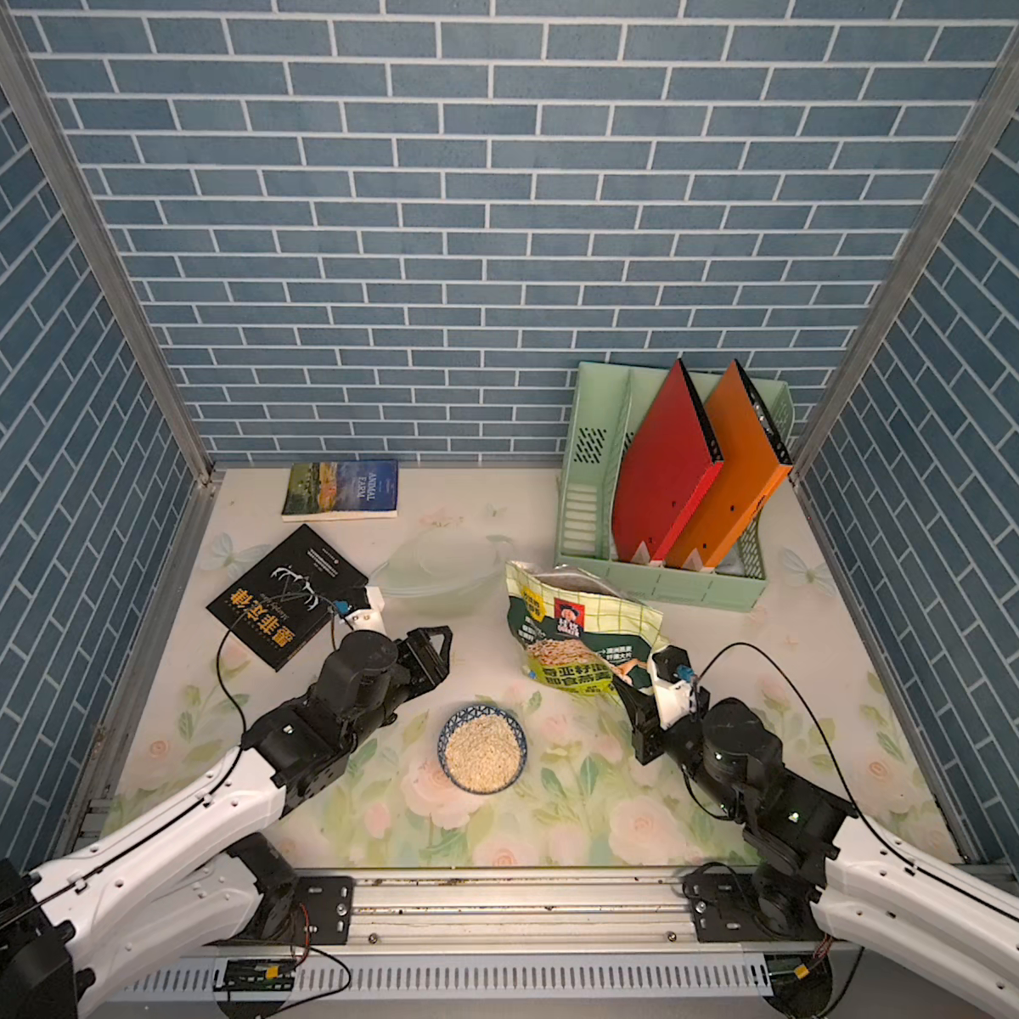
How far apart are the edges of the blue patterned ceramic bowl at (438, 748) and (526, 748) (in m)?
0.117
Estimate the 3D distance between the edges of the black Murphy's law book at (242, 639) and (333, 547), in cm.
20.2
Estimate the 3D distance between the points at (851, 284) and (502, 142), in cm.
59.2
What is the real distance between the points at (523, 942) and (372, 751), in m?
0.299
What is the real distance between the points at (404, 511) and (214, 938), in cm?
69.6
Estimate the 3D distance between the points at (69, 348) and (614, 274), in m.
0.794
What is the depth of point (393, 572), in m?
1.084
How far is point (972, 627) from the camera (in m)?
0.837
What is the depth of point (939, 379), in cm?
90.3
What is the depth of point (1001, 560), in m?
0.793
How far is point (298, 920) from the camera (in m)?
0.738
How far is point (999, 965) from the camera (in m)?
0.487
